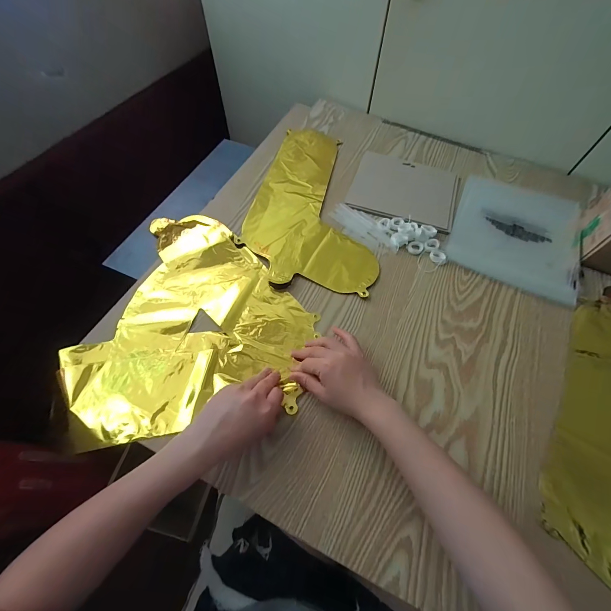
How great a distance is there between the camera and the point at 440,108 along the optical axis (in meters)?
0.690

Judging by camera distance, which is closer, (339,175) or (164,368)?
(164,368)

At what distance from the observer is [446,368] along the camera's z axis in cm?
42.0

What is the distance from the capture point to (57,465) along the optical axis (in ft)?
2.498

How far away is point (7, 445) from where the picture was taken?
0.720 meters

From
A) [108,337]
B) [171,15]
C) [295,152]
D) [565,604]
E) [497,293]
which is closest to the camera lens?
[565,604]

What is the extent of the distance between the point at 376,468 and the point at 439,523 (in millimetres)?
88

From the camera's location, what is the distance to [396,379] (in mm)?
408

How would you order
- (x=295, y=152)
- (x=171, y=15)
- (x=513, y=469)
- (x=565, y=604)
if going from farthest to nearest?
1. (x=171, y=15)
2. (x=295, y=152)
3. (x=513, y=469)
4. (x=565, y=604)

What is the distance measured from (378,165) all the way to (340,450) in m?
0.557

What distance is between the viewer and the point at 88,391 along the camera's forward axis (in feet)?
1.266

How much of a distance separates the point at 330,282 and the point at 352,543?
337mm

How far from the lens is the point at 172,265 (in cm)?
49.6

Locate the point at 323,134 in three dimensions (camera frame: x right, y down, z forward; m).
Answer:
(0.042, -0.389, 0.674)

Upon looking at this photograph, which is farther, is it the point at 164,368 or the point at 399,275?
the point at 399,275

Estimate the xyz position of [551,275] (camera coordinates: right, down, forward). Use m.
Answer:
(0.413, -0.050, 0.497)

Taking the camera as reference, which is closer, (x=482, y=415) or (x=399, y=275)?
(x=482, y=415)

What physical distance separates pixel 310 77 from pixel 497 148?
609 millimetres

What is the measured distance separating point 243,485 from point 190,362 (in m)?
0.169

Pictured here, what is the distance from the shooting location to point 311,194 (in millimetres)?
583

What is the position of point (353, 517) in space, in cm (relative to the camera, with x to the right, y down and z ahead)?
(5.3, 23.7, 33.1)

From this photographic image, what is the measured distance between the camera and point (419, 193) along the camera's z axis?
592 mm

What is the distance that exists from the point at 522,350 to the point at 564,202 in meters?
0.360
